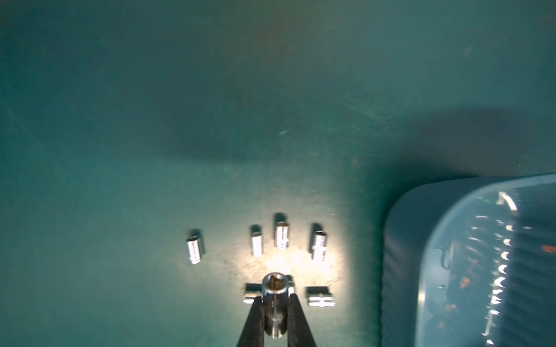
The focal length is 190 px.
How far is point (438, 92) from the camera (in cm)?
17.2
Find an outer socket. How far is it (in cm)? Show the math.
Position in the image: (282, 227)
Endpoints: (282, 221), (282, 249)
Span in pixels = 249 − 221 = 28 px
Physical span ≈ 2.6 cm
Depth = focal length × physical span / span in pixels = 190 × 2.6 / 28 = 17.6 cm
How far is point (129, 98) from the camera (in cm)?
15.6
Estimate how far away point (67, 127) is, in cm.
15.7
